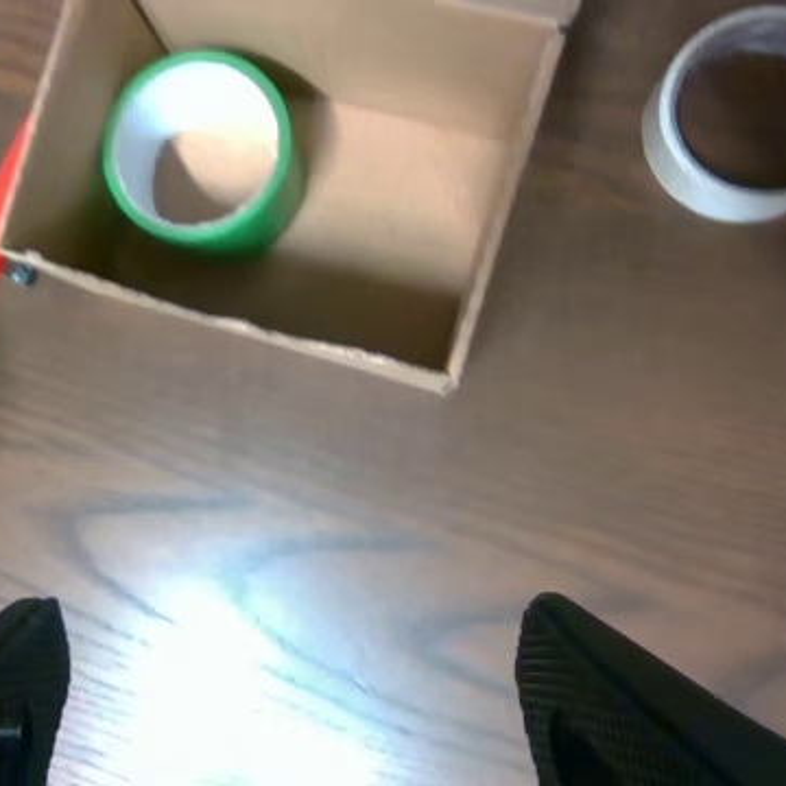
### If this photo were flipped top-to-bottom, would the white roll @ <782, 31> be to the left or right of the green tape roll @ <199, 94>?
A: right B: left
A

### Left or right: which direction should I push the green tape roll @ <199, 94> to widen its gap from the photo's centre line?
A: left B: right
A

